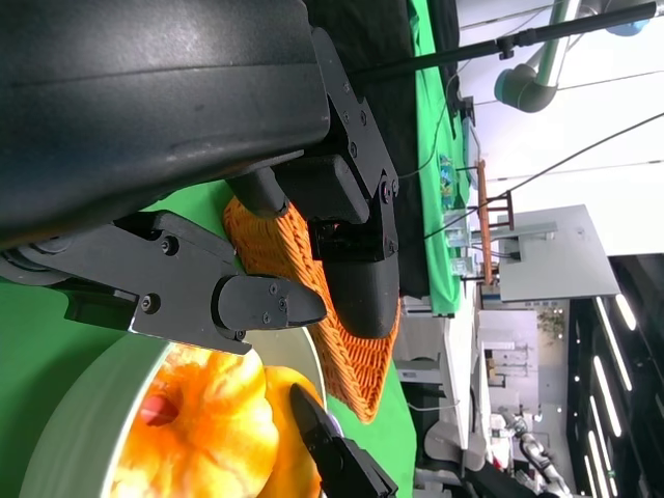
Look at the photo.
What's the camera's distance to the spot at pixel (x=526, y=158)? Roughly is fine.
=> Approximately 2.13 m.
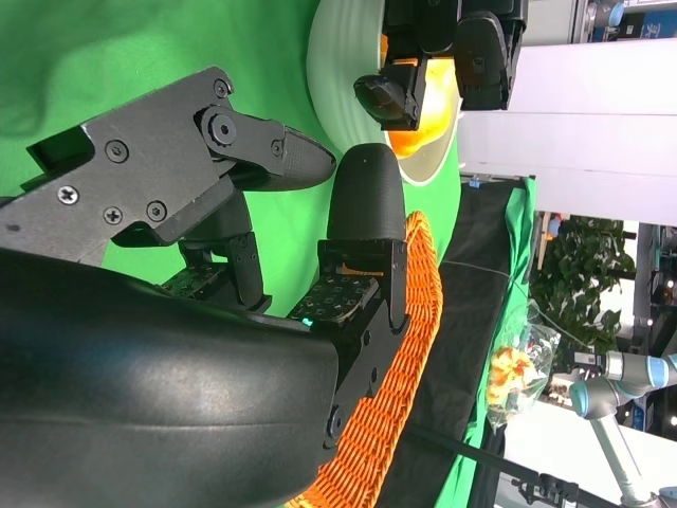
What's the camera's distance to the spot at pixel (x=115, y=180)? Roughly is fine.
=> Approximately 0.09 m.
